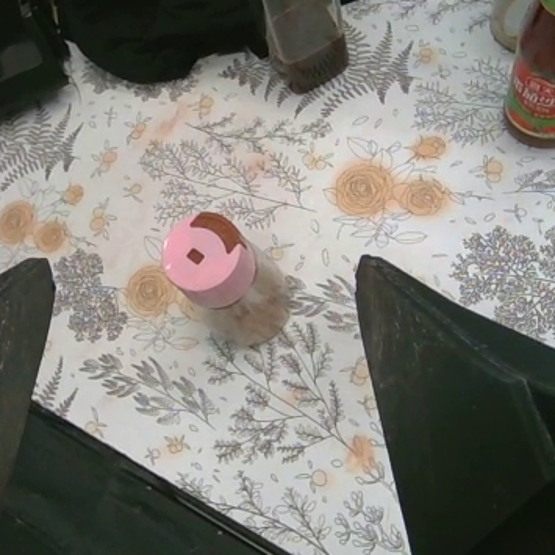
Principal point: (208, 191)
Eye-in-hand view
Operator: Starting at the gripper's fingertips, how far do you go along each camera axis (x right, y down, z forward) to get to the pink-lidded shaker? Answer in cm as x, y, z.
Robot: (1.7, 3.4, 19.1)
